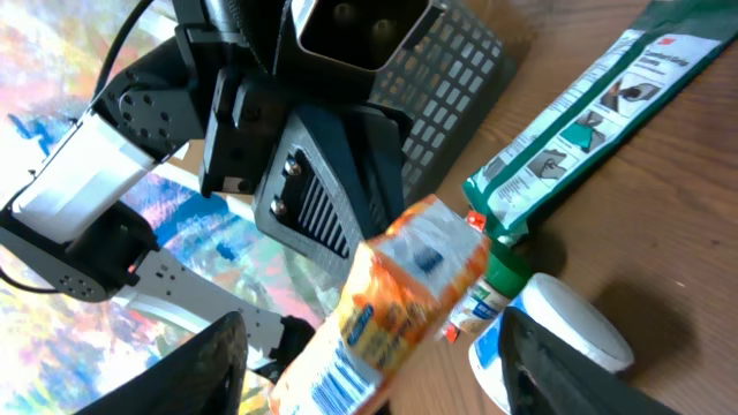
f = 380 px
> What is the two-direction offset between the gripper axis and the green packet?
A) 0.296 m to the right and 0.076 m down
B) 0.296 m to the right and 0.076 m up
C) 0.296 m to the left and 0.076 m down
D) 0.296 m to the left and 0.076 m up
B
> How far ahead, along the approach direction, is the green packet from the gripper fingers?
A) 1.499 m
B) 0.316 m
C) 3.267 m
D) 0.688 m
B
